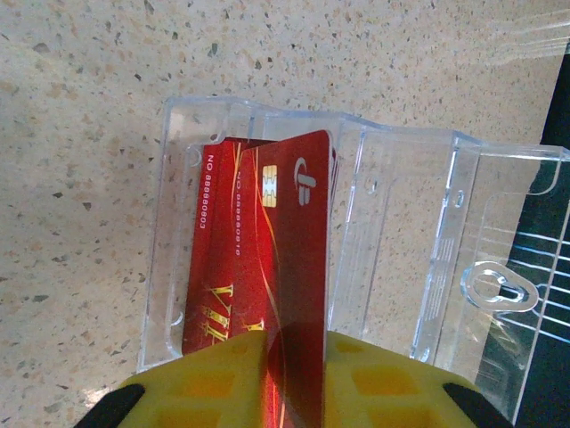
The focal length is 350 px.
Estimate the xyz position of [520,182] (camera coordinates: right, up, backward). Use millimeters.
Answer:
(268, 40, -396)

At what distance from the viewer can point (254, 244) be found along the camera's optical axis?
10.0 centimetres

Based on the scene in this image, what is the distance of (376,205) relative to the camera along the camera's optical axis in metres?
0.21

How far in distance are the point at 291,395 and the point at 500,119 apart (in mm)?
337

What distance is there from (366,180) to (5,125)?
16.4 centimetres

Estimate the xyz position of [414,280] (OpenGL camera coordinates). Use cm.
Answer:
(9.9, -4.8, -26.7)

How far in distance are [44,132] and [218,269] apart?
6.6 centimetres

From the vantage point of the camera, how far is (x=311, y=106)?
0.16 meters

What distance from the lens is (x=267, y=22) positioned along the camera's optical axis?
13.9 centimetres

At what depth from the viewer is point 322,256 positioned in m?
0.07

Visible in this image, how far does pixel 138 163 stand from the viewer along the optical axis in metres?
0.12

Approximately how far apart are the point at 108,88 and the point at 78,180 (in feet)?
0.10

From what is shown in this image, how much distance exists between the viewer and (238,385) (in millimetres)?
63

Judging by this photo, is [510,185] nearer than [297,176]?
No

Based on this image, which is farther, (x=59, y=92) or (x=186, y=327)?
(x=186, y=327)

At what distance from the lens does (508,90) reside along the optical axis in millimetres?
321

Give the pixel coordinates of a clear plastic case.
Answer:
(401, 250)

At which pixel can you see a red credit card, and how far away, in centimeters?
(303,232), 7.8 centimeters

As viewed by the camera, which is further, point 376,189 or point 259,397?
point 376,189
